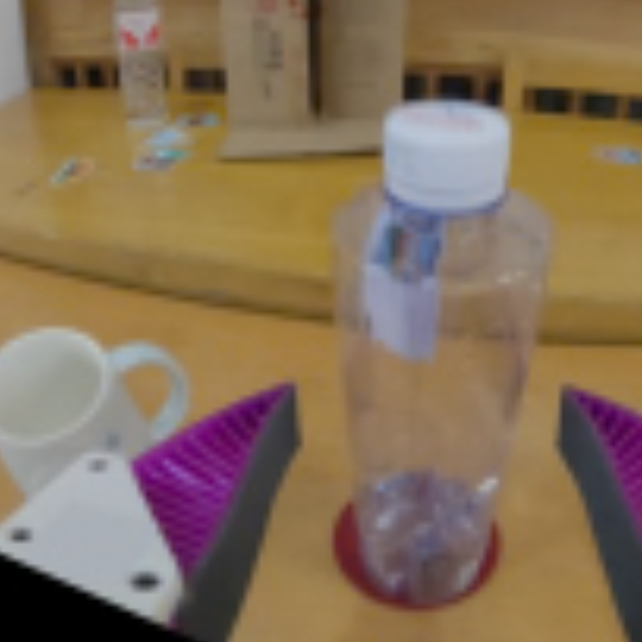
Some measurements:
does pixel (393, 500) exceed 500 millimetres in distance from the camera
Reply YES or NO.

NO

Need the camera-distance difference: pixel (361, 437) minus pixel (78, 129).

Looks like -527 millimetres.

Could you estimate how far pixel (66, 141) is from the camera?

Somewhere near 670 millimetres.

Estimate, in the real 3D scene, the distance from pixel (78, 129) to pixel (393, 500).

Best guess: 717 millimetres.

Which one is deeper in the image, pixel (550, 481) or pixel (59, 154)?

Pixel (59, 154) sits farther back.

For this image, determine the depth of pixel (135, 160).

Around 600 millimetres.

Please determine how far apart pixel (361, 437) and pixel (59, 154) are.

617 millimetres

